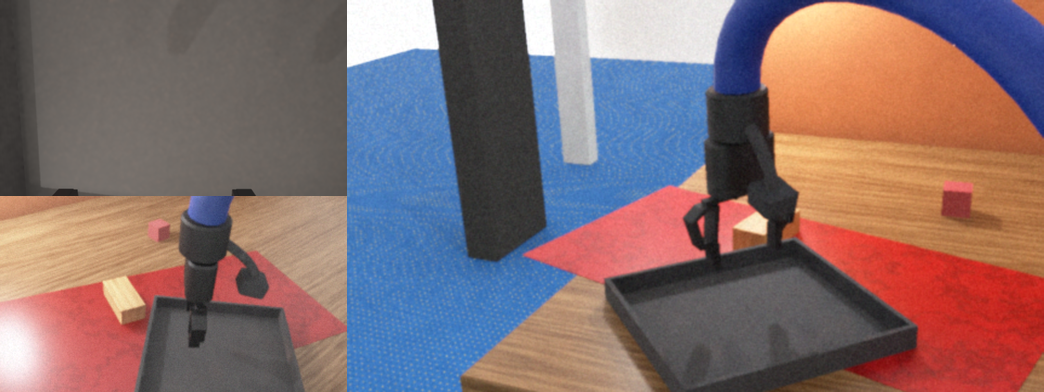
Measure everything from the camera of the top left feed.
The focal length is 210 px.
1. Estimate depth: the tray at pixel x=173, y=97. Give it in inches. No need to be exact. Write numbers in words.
six inches
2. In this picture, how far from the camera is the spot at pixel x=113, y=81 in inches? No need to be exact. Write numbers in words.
six inches
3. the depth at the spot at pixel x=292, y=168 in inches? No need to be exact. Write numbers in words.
six inches
